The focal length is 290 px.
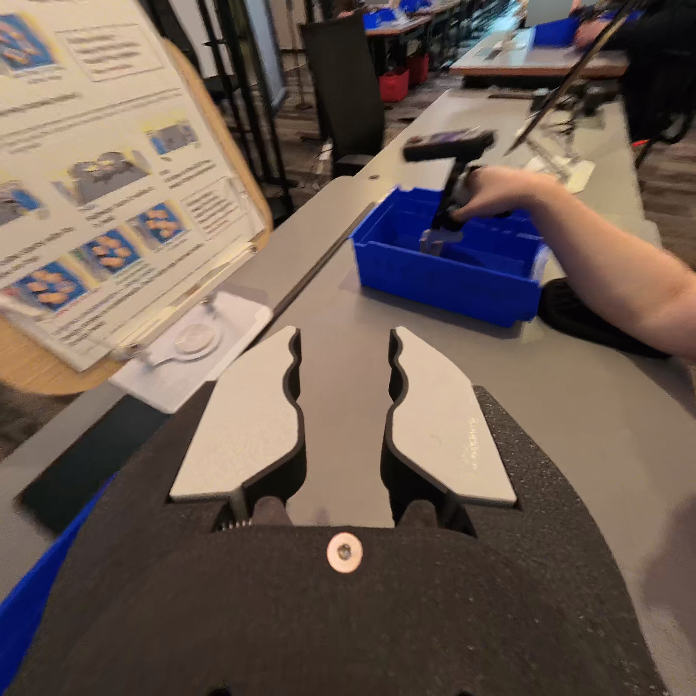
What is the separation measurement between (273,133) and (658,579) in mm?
1206

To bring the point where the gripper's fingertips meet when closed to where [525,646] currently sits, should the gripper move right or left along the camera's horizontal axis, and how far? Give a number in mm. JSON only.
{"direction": "right", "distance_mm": 25}

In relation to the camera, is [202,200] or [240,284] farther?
[240,284]

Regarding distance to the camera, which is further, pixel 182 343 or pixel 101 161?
pixel 182 343

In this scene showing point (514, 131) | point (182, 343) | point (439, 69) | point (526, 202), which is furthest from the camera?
point (439, 69)

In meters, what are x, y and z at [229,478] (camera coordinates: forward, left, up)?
(0.065, 0.026, -0.029)

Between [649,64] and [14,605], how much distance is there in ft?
8.199

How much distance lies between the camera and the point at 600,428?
0.355 m

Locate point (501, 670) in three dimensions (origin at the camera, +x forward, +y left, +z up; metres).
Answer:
(0.038, -0.020, -0.042)

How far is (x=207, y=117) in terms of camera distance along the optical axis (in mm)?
346

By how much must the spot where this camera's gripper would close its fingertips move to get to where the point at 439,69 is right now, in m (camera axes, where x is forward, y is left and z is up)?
(4.655, -1.505, 4.571)

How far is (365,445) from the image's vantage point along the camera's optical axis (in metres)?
0.359

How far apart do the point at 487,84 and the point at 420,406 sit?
2140 mm

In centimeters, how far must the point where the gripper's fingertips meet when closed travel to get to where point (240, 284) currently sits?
48.8

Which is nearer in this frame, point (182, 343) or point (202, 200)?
point (202, 200)

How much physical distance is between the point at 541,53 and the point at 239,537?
2.372m

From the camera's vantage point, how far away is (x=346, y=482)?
1.093 feet

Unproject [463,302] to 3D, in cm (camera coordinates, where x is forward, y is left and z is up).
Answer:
(46.0, -18.2, 7.2)

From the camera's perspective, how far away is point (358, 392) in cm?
40.5

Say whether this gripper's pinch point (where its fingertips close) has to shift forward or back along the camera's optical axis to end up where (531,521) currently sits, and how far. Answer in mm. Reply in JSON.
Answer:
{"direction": "back", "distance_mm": 86}

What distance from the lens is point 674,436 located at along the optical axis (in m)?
0.343

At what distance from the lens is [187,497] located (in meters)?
0.061

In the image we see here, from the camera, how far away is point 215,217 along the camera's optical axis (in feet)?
1.178

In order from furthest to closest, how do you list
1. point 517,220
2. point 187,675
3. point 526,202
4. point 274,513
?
point 517,220
point 526,202
point 274,513
point 187,675

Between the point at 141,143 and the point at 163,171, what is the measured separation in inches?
1.07

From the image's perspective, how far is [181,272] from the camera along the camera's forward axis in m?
0.330
